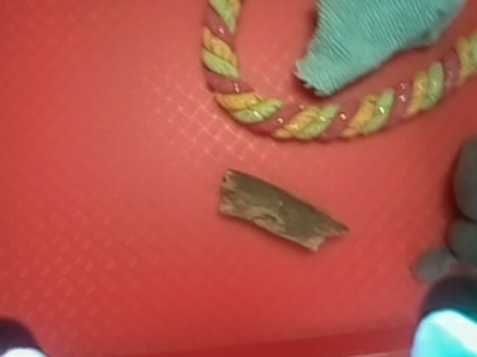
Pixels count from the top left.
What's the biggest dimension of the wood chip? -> 6.3 cm
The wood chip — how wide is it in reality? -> 2.2 cm
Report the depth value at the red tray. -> 26.2 cm
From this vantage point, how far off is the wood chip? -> 24.9 cm
